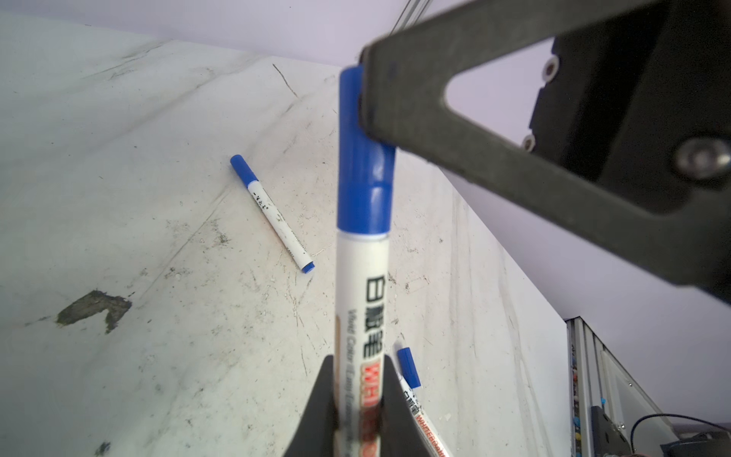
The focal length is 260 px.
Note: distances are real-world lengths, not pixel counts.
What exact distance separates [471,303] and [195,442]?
1.162 feet

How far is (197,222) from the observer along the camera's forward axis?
22.5 centimetres

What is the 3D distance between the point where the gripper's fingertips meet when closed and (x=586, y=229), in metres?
0.080

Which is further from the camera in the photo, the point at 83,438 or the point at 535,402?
the point at 535,402

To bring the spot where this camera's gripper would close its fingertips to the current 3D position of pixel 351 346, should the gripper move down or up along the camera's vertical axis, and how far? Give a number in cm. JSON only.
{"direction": "up", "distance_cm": 2.3}

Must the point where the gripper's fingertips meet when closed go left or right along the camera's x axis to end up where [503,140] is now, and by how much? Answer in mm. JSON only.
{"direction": "right", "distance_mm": 30}

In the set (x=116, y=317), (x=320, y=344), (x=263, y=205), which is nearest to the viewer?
(x=116, y=317)

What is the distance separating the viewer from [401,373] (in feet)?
0.855

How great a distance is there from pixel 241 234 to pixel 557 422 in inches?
18.63

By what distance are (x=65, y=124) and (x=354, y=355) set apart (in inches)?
11.58

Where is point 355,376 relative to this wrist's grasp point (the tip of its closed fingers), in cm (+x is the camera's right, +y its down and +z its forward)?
(0.0, -1.5, -2.9)

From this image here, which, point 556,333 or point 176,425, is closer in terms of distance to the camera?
point 176,425

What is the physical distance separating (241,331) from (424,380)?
190 mm

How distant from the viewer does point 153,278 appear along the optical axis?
0.187m

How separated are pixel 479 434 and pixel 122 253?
0.365 metres

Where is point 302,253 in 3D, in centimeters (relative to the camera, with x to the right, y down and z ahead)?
(-5.5, 2.6, 25.2)

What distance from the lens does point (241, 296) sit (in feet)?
0.704

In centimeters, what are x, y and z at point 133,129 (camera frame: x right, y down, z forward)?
(-20.6, -8.1, 23.5)

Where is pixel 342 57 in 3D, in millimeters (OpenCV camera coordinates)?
(-36, -334, 551)

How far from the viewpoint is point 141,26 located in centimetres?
29.5

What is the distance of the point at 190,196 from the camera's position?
233mm

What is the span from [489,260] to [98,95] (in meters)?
0.575

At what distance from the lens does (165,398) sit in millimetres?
160

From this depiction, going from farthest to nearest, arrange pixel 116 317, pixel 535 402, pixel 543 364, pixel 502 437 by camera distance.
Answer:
1. pixel 543 364
2. pixel 535 402
3. pixel 502 437
4. pixel 116 317

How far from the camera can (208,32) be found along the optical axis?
34.7 cm

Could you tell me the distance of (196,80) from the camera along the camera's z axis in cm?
30.9

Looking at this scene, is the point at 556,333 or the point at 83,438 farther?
the point at 556,333
